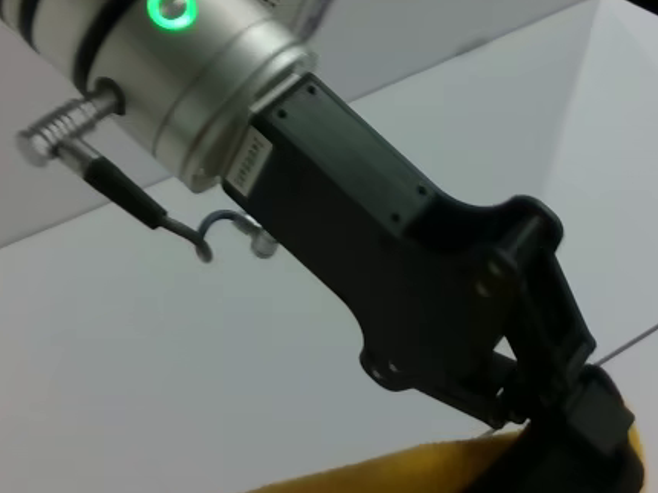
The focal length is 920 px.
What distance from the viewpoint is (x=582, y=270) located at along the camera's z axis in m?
0.683

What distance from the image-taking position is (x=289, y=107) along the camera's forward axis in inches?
11.50

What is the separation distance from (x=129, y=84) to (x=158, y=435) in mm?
372

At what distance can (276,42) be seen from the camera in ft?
0.956

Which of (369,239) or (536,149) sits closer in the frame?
(369,239)

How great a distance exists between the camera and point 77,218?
78.1 centimetres

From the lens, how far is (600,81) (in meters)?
0.866

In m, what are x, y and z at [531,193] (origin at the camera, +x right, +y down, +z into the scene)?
(0.164, -0.043, 0.753)

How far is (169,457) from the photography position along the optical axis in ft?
1.984

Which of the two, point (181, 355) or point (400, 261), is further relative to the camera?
point (181, 355)

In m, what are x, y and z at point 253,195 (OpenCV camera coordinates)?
(-0.025, -0.017, 0.305)

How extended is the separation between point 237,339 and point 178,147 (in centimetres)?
39.2

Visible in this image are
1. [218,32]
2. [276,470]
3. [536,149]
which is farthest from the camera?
[536,149]

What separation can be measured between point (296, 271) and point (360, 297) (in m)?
0.424

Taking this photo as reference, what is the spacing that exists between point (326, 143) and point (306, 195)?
0.69 inches

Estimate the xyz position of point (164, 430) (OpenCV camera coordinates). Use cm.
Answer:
(-11.1, 12.4, 62.1)

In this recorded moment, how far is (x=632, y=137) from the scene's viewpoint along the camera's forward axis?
80.0 cm

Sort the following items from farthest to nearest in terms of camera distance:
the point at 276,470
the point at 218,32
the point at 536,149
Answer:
the point at 536,149, the point at 276,470, the point at 218,32

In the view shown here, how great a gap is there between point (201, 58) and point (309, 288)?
437 mm

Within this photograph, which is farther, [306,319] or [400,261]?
[306,319]

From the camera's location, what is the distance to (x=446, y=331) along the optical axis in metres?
0.294

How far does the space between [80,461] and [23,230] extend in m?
0.234

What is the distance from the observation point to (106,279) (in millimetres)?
729
